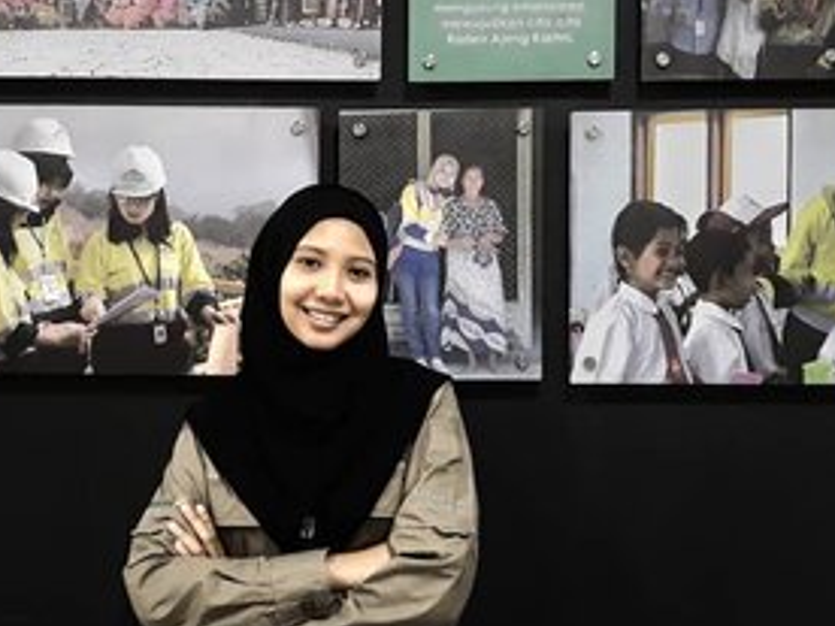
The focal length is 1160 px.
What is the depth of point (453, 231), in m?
1.617
